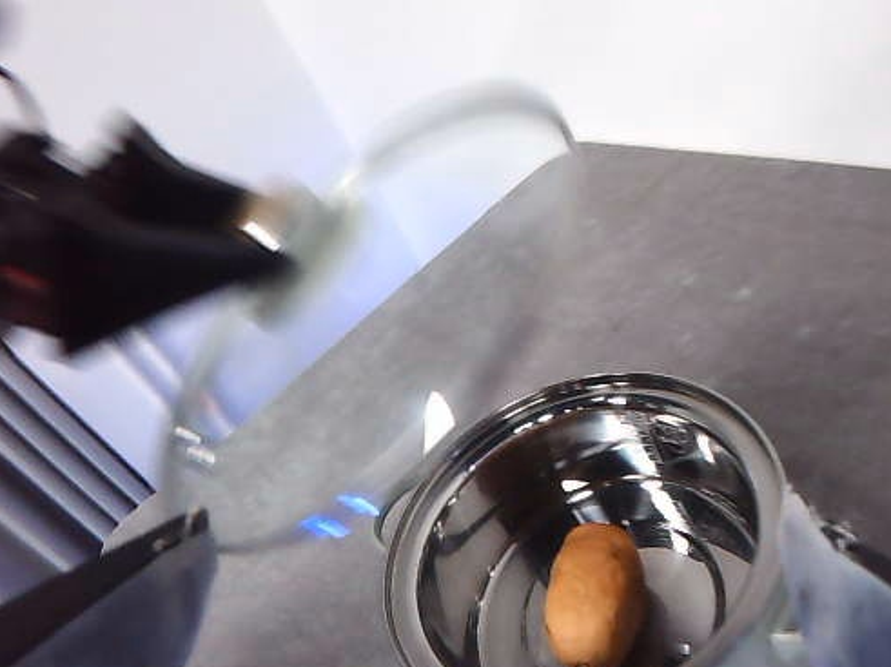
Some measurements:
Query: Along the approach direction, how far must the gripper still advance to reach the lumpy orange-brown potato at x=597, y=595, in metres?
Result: 0.263
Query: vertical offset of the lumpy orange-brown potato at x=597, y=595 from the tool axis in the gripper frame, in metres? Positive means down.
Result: 0.208
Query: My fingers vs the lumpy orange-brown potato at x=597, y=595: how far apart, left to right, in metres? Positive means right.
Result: 0.053
